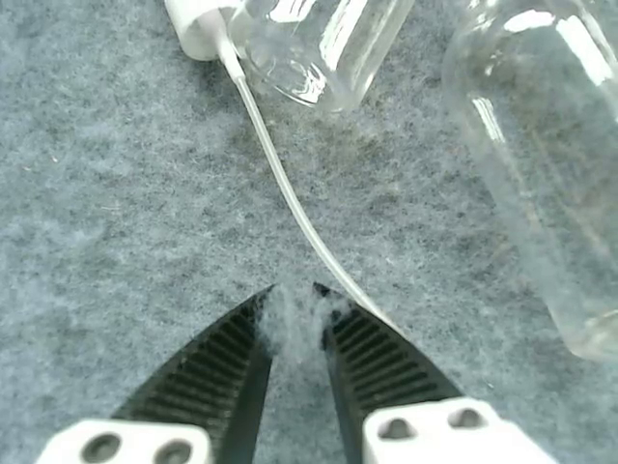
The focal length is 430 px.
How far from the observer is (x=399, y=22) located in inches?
5.68

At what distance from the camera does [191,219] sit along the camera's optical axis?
5.56 inches

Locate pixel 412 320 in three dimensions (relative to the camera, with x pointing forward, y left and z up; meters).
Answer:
(0.135, -0.032, -0.028)

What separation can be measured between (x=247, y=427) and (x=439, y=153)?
98mm

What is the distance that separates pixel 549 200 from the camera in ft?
0.440

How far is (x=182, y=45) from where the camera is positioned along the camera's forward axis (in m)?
0.140

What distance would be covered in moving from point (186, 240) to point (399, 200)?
2.73 inches

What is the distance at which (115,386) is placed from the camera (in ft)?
0.451

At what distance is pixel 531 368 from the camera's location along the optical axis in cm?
13.1

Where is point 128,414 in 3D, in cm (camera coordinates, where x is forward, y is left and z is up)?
(8.3, 3.4, -3.5)

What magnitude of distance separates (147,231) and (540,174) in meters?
0.125

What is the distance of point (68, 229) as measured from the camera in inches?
5.64

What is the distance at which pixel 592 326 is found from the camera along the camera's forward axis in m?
0.132

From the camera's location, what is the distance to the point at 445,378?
9.2 centimetres

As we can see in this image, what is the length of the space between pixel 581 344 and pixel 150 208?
0.140 meters

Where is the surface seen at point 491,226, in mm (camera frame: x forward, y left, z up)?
(136, -57, 1)

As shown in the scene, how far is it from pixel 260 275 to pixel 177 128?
0.056m

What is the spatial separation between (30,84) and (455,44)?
0.143 metres
